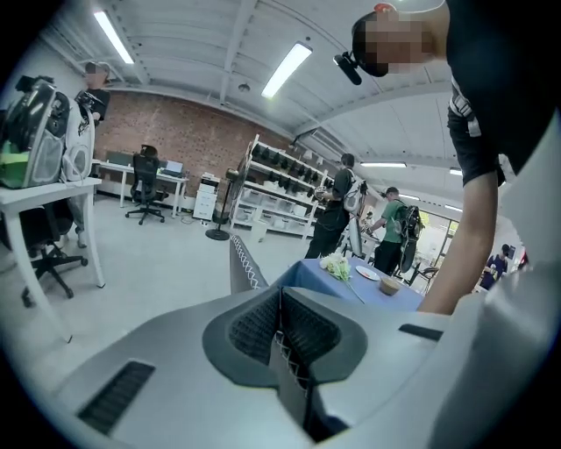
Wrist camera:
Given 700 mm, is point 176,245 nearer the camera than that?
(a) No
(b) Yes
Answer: (a)
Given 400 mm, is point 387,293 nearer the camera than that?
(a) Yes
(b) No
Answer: (b)
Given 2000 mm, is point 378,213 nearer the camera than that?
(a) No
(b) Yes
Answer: (a)
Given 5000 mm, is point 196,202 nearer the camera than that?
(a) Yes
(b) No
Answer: (a)
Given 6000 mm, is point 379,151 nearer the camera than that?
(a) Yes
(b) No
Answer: (a)
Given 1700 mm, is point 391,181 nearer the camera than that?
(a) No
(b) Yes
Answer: (a)
